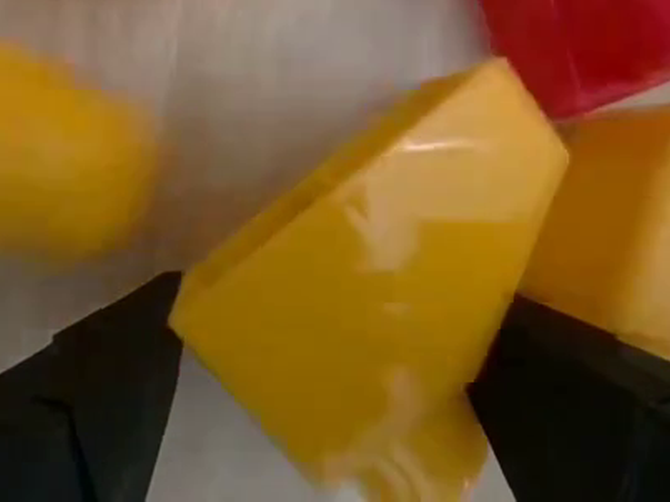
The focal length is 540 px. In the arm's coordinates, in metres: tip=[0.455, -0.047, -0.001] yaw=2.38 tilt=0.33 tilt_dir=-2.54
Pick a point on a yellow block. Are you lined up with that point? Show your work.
Yellow block: pixel (368, 270)
Going straight down, the gripper lands at: (314, 297)
Gap right in the image ≈ 0.001 m
Gap up in the image ≈ 0.011 m
Image right, in the arm's axes = (cos(yaw), sin(yaw)) = (cos(2.38), sin(2.38)) = (-0.724, 0.690)
Image up, in the arm's axes = (-sin(yaw), cos(yaw)) = (-0.690, -0.724)
Move = gap right · image right + gap up · image up = 0.001 · (-0.724, 0.690) + 0.011 · (-0.690, -0.724) = (-0.008, -0.007) m
Goal = tip + move = (0.455, -0.047) + (-0.008, -0.007) = (0.447, -0.054) m
Length of the move = √((-0.008)² + (-0.007)²) = 0.011 m
Lined up (within 0.02 m)? 0.011 < 0.02, so yes
